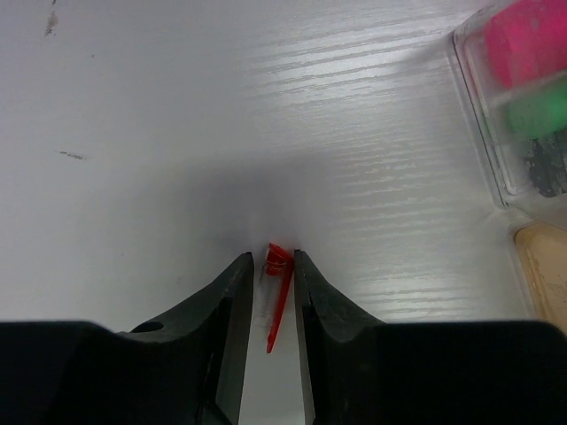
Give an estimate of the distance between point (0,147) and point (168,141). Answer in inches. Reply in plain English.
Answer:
Measured in 3D, the distance from point (0,147) to point (168,141) is 2.9 in.
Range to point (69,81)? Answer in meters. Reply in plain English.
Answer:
Measured from the camera, point (69,81) is 0.141 m away.
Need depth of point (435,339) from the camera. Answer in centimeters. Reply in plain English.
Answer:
In this image, the depth of point (435,339) is roughly 3.3 cm.
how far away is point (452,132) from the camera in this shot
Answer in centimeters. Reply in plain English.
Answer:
The distance between the lens and point (452,132) is 13.5 cm.
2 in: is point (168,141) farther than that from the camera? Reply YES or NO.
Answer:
YES
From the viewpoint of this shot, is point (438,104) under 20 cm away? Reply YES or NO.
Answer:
YES
